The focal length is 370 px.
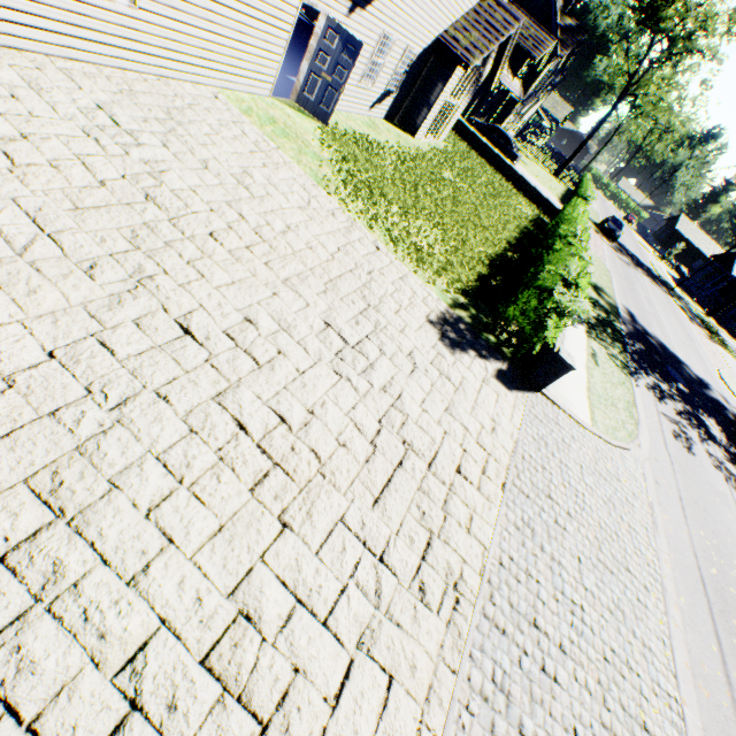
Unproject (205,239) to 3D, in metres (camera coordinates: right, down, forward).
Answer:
(-2.35, -1.85, 5.32)

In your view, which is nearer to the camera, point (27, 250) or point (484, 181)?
point (27, 250)

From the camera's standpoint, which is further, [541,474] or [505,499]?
[541,474]

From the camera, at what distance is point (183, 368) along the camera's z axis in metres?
3.94

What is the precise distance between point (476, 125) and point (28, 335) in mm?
30336

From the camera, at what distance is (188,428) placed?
141 inches

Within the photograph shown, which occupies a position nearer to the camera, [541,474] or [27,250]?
[27,250]

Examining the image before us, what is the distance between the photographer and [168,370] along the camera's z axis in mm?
3832

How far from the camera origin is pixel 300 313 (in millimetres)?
5469

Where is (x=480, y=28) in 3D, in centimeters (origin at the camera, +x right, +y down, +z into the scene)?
(439, -1330, 1441)

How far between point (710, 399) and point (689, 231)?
2879 inches

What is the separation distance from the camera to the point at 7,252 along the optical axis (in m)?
3.67

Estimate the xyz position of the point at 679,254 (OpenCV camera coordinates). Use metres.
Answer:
(59.01, -21.49, 69.81)

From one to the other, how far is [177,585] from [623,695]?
5.23 metres

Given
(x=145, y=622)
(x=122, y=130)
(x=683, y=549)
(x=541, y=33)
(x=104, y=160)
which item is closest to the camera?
(x=145, y=622)

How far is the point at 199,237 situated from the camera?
17.3 feet

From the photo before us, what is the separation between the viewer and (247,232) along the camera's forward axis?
234 inches

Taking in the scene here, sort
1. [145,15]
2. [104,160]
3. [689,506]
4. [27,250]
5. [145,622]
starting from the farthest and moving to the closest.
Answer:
[689,506] > [145,15] > [104,160] > [27,250] > [145,622]

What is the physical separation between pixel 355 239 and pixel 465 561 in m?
6.24

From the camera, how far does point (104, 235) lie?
442 centimetres

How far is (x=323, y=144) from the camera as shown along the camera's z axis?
9992 mm

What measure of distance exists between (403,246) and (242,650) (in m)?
8.10

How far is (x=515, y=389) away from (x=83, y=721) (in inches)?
292
